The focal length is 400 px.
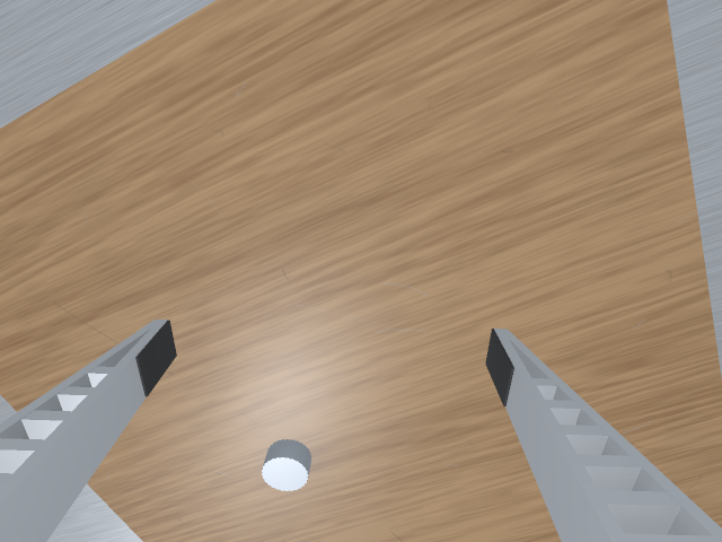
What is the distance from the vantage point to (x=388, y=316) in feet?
0.677

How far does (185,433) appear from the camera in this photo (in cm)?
24.3

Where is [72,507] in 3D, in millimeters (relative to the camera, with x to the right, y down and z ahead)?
(-196, 160, 274)

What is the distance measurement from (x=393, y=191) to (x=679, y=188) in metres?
0.124

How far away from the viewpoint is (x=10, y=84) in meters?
0.170

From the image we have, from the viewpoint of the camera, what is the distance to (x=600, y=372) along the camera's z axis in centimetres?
21.4

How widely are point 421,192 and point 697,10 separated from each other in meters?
0.120

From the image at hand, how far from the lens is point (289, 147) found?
0.576 ft

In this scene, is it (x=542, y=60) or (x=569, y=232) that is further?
(x=569, y=232)

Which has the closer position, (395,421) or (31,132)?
(31,132)

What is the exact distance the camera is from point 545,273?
0.636ft

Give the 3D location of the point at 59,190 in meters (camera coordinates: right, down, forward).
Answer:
(-0.140, -0.037, 0.187)

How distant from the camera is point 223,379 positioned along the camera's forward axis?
0.743 feet

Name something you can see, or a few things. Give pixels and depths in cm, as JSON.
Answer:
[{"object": "cap", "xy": [287, 465], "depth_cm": 23.2}]

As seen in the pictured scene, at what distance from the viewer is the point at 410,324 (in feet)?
0.681

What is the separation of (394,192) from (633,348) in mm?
148

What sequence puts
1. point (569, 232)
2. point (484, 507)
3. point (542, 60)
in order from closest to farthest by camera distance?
point (542, 60)
point (569, 232)
point (484, 507)

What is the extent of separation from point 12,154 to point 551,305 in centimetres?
26.1
